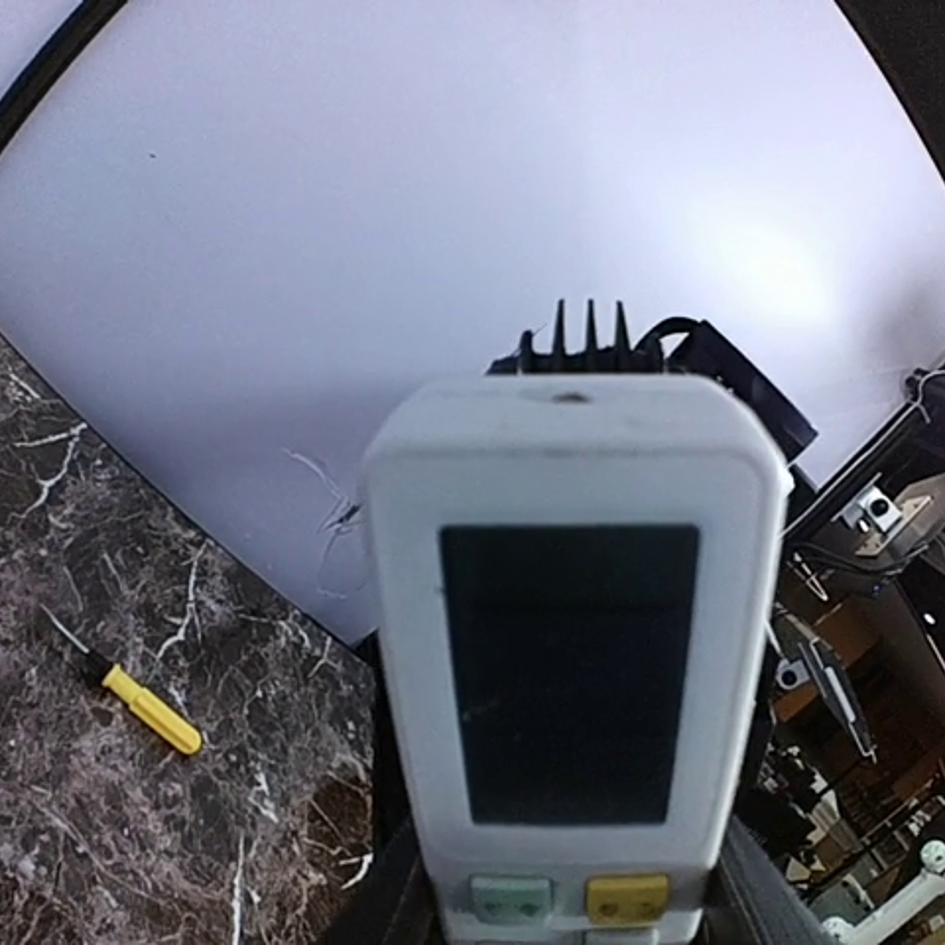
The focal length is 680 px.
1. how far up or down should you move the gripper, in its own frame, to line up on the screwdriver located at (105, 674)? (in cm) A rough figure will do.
Shift 19cm down.
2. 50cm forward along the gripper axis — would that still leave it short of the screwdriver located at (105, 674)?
no
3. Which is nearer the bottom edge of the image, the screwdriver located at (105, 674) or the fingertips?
The fingertips are nearer the bottom of the image than the screwdriver located at (105, 674).
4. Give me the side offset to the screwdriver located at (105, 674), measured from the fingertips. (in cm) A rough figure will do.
It's 31cm left.
